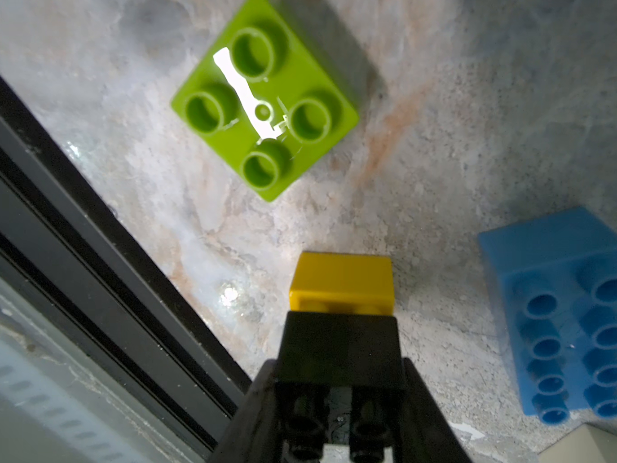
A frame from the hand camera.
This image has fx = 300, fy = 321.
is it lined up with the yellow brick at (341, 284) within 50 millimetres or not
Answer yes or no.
Yes
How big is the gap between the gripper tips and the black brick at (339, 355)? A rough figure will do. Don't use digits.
Twenty-three millimetres
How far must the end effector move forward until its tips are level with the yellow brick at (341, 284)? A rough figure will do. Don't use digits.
Ten millimetres
